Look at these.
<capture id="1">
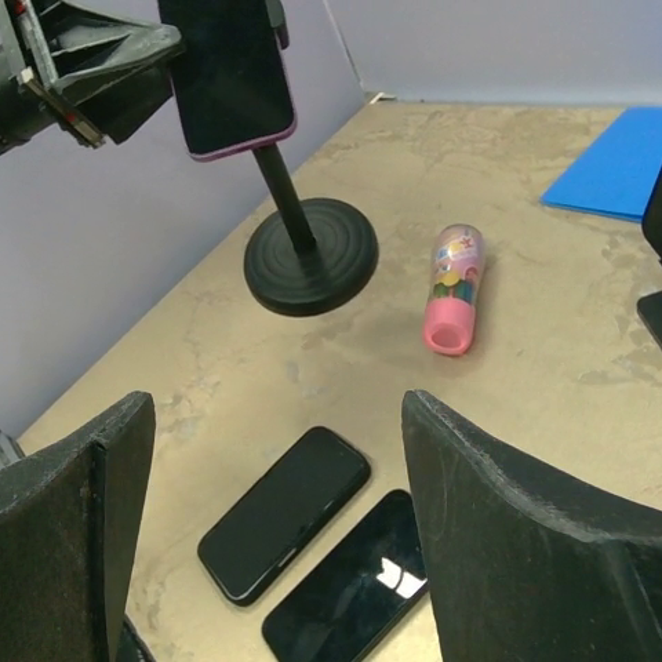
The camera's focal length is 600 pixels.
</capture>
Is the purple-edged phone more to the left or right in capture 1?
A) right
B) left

B

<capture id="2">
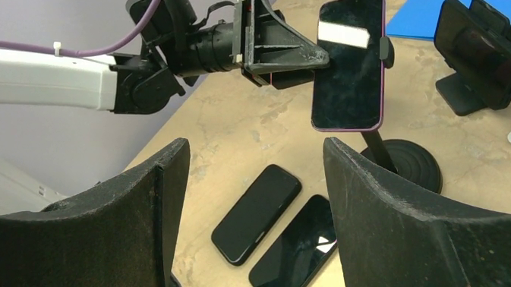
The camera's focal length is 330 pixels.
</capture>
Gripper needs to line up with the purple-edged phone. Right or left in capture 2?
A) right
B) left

A

